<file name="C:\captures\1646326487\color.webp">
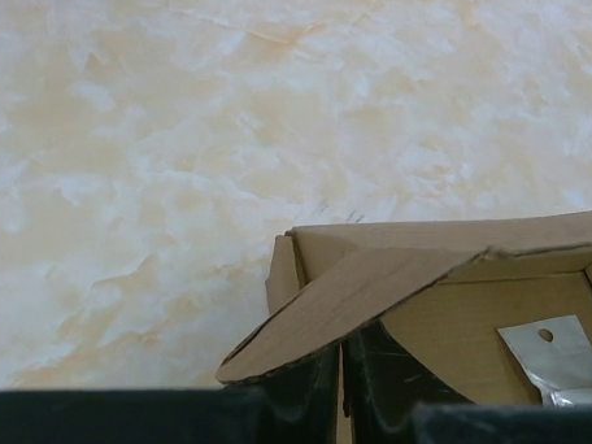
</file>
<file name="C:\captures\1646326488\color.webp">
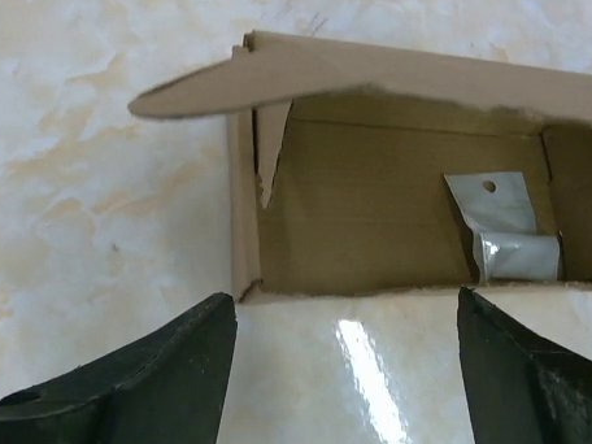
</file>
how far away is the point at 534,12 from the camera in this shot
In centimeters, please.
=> 31.2
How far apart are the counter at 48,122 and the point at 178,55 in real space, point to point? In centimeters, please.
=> 6.5
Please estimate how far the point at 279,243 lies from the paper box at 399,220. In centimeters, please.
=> 6.1
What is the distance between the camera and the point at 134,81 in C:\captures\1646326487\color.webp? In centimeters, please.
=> 28.6
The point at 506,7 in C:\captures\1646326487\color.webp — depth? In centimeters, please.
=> 39.4
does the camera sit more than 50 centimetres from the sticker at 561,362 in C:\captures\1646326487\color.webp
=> No
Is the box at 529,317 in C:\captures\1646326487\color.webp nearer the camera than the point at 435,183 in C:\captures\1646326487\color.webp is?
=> Yes
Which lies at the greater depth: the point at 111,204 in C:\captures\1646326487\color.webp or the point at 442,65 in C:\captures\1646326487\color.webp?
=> point at 442,65 in C:\captures\1646326487\color.webp
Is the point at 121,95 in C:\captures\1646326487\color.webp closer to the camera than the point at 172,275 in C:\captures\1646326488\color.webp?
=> No
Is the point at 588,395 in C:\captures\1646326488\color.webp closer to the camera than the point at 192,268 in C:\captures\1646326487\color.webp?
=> Yes
